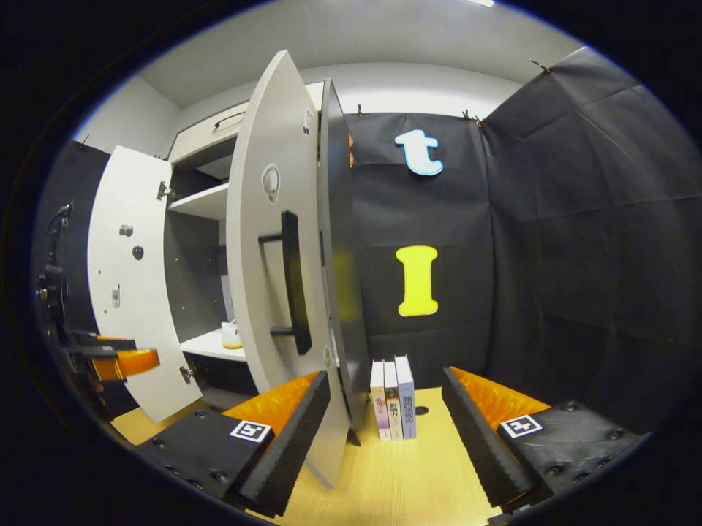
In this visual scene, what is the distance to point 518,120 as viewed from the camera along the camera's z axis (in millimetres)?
570

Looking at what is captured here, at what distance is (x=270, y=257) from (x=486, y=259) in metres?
0.906

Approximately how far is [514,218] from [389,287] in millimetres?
584

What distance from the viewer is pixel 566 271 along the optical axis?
48.2 centimetres

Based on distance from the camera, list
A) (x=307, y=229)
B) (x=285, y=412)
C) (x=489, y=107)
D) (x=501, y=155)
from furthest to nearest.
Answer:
1. (x=489, y=107)
2. (x=501, y=155)
3. (x=307, y=229)
4. (x=285, y=412)

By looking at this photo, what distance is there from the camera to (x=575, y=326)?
1.379ft

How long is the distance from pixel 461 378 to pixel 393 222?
0.794m

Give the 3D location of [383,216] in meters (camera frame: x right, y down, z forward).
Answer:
(0.120, -0.199, 0.856)

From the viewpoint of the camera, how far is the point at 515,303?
72.5 cm

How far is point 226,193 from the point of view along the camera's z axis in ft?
1.753

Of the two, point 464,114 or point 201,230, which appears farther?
point 464,114

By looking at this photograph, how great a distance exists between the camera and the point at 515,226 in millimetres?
716

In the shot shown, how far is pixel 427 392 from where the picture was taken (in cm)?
70.6

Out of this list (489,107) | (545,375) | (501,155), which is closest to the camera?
(545,375)

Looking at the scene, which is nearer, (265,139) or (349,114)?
(265,139)

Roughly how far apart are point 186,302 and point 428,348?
919 mm

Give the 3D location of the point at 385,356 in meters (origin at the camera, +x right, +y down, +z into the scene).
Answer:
(0.128, 0.429, 0.860)

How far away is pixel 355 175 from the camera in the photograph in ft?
2.812

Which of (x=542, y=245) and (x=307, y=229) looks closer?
(x=307, y=229)

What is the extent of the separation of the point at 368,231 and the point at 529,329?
0.744 metres

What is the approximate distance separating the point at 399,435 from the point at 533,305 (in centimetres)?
66.2

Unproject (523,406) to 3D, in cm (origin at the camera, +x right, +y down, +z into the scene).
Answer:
(7.6, 7.6, 6.4)

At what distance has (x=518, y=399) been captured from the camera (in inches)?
2.81
